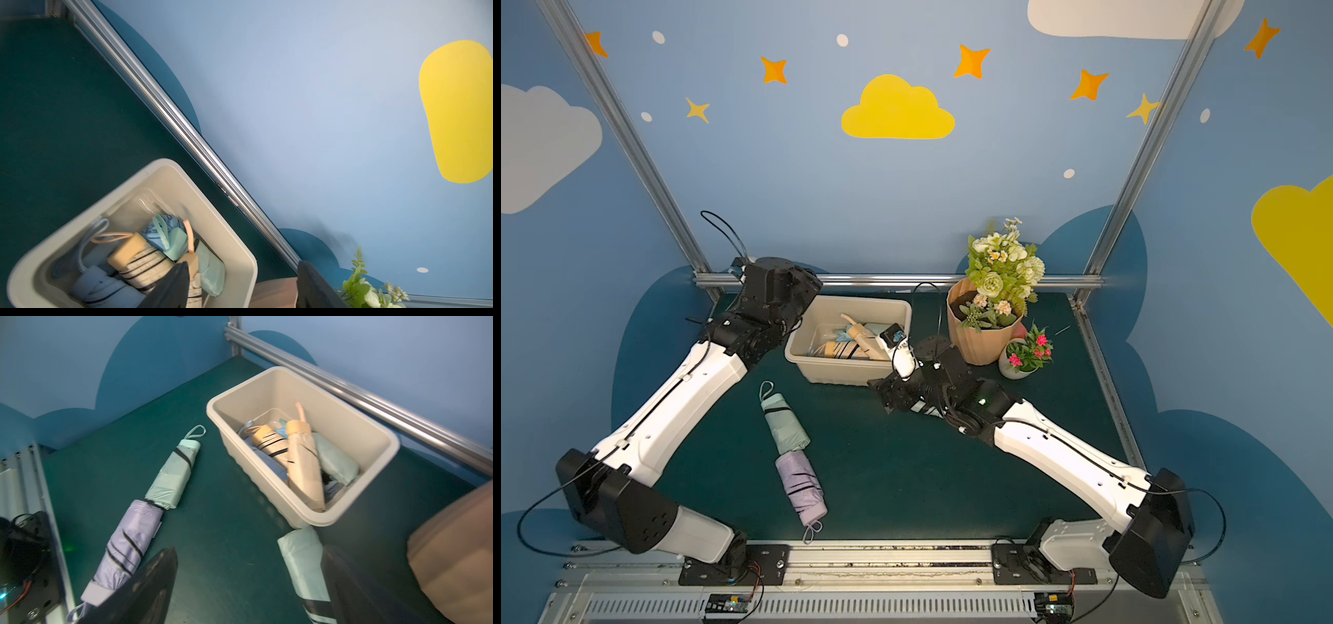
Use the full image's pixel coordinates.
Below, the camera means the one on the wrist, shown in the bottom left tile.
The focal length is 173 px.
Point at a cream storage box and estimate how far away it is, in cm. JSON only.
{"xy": [293, 506], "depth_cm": 24.1}
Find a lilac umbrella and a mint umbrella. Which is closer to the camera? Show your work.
Lilac umbrella: pixel (128, 542), depth: about 31.1 cm
Mint umbrella: pixel (173, 476), depth: about 38.8 cm
Depths: 31.1 < 38.8
Answer: lilac umbrella
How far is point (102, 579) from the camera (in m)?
0.288
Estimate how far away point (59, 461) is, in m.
0.461
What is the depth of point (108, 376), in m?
0.485
